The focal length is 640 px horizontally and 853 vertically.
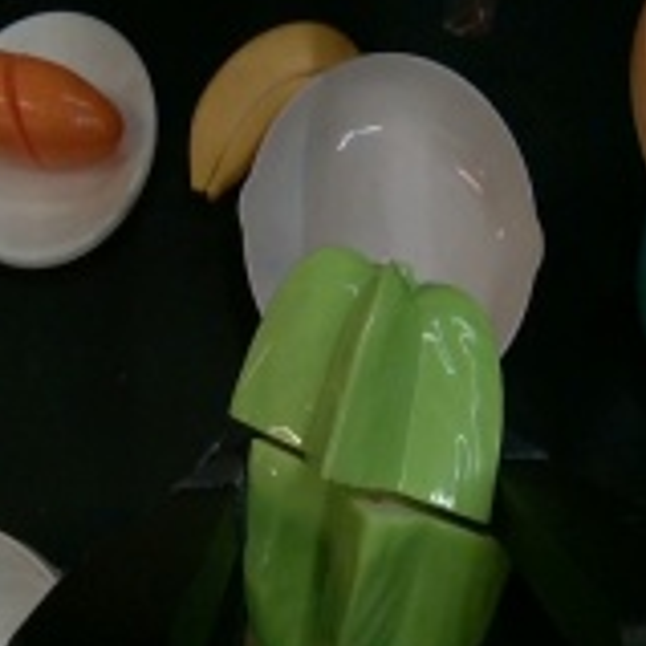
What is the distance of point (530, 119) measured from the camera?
12.70 inches

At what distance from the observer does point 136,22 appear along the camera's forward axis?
1.136 ft

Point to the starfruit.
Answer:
[367,489]

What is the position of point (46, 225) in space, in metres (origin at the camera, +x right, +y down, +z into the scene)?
(-0.132, -0.035, 0.305)

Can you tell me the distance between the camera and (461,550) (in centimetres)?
9.9

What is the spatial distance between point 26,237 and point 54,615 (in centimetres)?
25.7

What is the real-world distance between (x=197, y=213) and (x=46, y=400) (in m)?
0.096

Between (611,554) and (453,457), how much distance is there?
0.084 feet

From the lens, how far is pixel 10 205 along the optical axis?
309mm

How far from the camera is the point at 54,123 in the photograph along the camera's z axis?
29.7cm

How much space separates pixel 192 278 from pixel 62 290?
62 mm

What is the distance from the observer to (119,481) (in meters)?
0.273

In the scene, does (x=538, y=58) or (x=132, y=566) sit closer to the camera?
(x=132, y=566)

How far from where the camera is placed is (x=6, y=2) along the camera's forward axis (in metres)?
0.354

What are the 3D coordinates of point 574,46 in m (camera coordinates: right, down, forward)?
(0.129, -0.106, 0.334)

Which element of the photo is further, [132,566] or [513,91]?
[513,91]

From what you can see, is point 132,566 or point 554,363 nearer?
point 132,566

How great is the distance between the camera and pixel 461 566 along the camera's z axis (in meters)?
0.100
